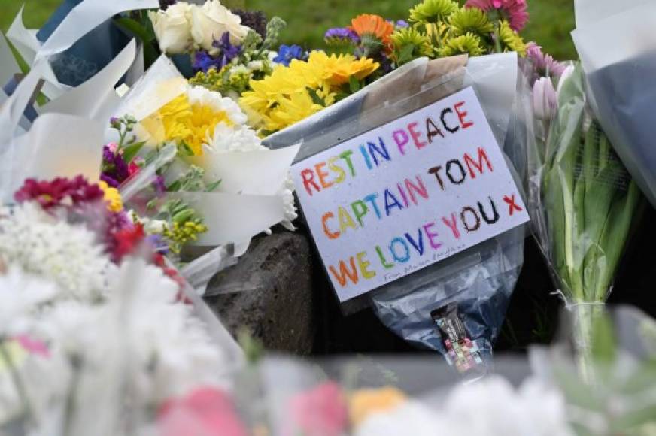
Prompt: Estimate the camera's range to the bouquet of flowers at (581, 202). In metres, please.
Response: 1.97 meters.

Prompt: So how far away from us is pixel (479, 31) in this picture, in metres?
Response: 2.09 meters.

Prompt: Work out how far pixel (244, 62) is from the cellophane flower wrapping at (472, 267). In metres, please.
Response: 0.47 meters.

